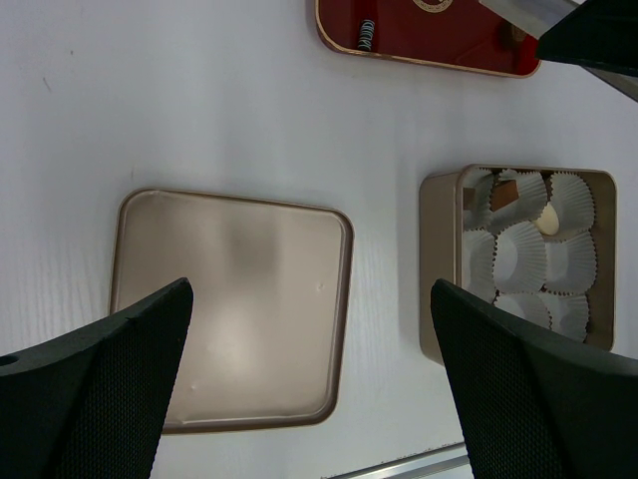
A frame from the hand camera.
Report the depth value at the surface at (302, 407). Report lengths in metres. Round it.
The surface at (302, 407) appears at a camera distance of 0.34 meters.

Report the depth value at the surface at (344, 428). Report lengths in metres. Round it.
The surface at (344, 428) appears at a camera distance of 0.35 meters.

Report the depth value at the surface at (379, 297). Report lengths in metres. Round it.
The surface at (379, 297) appears at a camera distance of 0.36 meters.

